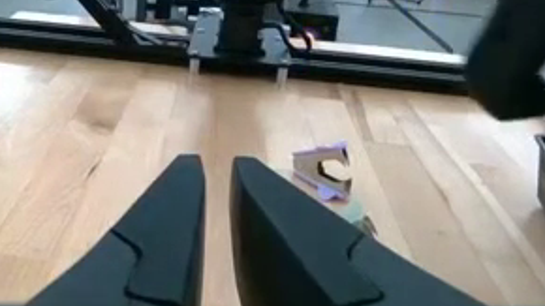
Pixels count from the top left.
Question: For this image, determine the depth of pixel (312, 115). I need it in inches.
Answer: 26.3 inches

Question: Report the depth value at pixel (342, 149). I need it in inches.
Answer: 19.8 inches

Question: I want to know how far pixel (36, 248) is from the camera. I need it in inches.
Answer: 15.1 inches

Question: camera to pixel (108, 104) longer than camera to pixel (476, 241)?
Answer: Yes

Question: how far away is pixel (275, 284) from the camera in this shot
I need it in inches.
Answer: 3.3 inches

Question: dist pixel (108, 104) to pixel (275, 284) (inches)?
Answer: 22.1 inches

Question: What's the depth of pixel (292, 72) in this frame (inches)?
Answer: 30.4 inches

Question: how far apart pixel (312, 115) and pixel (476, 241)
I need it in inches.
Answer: 9.3 inches

